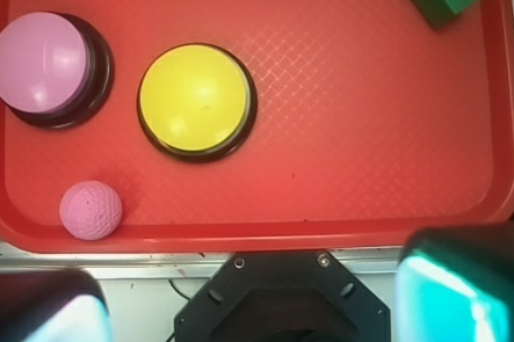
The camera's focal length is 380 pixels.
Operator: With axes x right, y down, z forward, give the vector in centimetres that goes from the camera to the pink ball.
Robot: (-10.7, 3.7, 24.9)
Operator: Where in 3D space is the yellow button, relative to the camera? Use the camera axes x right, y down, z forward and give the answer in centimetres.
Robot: (-3.9, -3.6, 25.4)
